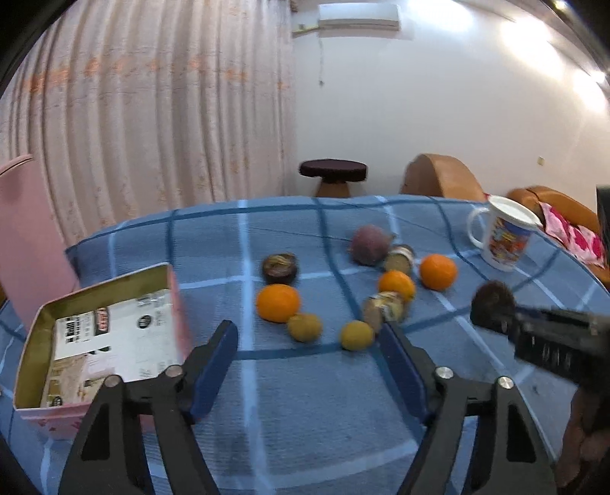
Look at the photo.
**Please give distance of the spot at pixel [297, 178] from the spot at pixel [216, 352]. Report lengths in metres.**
2.61 m

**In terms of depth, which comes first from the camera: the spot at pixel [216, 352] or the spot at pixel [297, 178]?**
The spot at pixel [216, 352]

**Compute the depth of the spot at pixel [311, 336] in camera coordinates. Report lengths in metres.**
0.19 m

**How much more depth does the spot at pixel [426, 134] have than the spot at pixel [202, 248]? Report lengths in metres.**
1.62 m

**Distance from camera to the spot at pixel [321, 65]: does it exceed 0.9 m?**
Yes

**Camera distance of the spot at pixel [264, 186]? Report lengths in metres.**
1.97 m

